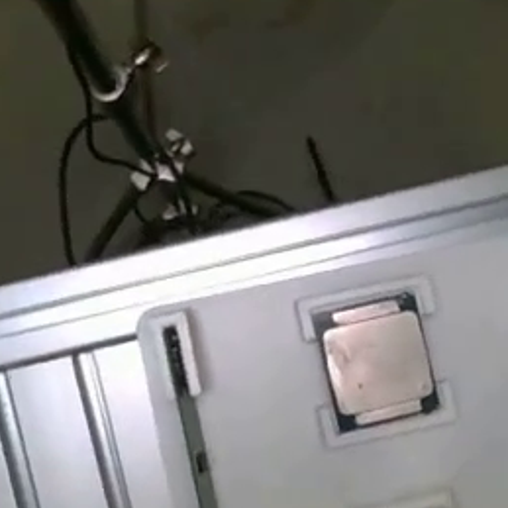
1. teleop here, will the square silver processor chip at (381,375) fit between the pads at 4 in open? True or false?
True
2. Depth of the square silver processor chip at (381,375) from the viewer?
Approx. 12.9 in
